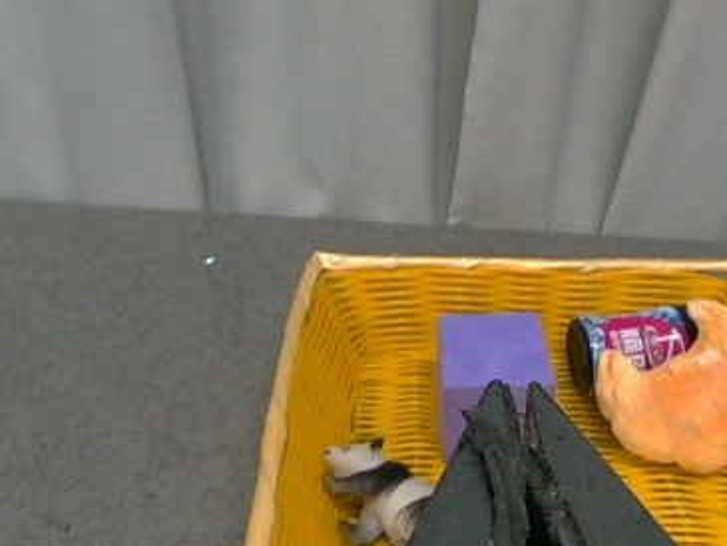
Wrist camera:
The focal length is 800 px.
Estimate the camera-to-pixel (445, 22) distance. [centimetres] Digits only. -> 55.1
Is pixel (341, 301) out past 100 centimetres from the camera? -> no
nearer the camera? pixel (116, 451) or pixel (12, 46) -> pixel (116, 451)
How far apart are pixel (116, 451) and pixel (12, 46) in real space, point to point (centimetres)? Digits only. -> 31.2
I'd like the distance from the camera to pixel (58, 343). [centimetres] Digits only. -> 52.8
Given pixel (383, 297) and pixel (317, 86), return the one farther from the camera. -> pixel (317, 86)
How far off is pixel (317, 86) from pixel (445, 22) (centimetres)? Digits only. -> 10.3
